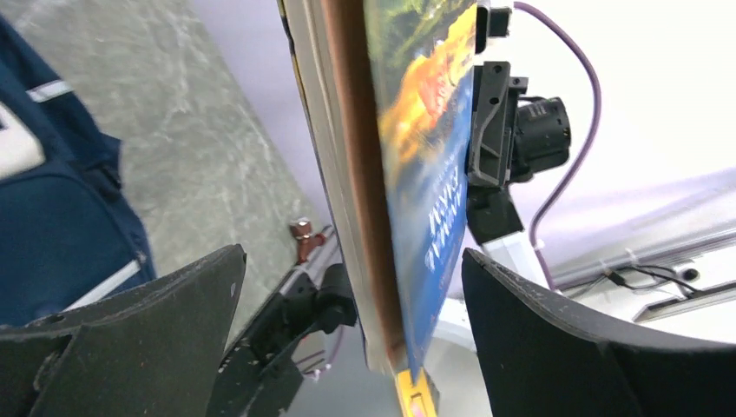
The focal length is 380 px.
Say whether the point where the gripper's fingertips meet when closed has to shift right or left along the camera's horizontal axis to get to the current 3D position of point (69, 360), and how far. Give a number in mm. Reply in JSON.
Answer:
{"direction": "left", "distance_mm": 44}

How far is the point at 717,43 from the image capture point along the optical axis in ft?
2.001

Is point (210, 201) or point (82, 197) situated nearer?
point (82, 197)

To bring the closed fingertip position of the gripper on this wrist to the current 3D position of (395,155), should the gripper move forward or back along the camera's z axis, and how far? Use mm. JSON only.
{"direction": "back", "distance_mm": 22}

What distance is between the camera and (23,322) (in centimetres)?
24.4

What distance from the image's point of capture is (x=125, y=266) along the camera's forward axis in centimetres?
32.2

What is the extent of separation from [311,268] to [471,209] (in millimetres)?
388

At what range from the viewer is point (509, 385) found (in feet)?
0.319

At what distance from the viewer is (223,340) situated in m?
0.128

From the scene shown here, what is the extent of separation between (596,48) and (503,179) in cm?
50.4

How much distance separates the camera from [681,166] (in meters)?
0.698

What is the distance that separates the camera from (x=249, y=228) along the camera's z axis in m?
0.621

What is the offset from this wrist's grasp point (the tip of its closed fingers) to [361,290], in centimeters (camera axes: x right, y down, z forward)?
(0.4, 1.5, 0.4)

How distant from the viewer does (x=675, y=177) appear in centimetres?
70.8

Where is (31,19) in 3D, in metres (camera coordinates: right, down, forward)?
(-0.390, -0.222, 0.432)

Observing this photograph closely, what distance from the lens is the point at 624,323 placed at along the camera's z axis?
7.7 centimetres

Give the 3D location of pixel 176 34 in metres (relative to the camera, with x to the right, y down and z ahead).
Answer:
(-0.333, -0.309, 0.649)

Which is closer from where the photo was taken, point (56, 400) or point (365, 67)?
point (56, 400)

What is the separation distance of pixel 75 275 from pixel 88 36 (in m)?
0.377

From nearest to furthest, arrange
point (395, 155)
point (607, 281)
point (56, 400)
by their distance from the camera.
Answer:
point (56, 400)
point (395, 155)
point (607, 281)

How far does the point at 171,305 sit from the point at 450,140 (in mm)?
147

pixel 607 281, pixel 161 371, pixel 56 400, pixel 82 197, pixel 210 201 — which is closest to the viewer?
pixel 56 400

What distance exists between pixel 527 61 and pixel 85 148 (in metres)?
0.674

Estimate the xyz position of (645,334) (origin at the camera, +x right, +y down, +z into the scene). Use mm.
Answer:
(50, 22, 67)

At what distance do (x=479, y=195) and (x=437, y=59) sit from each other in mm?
266

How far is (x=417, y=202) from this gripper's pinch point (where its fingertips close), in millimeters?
34

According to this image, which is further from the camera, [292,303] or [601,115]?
[601,115]
